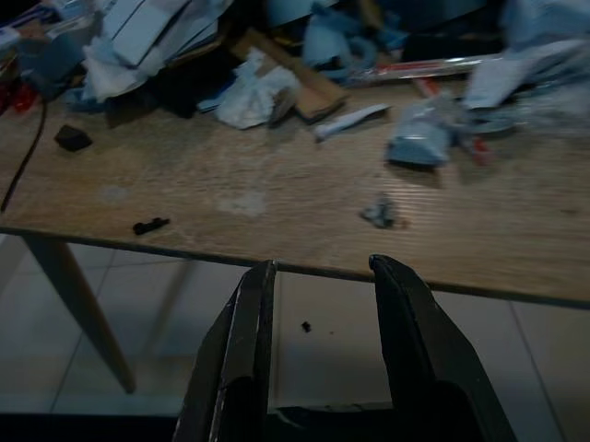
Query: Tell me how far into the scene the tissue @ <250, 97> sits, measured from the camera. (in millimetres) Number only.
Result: 332
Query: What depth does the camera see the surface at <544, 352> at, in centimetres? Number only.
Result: 85.8
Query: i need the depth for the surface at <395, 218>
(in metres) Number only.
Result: 0.228
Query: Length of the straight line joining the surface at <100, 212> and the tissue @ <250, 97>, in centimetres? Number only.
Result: 15.5
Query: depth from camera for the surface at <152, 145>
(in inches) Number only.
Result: 12.7
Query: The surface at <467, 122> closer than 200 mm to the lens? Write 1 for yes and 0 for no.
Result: 0
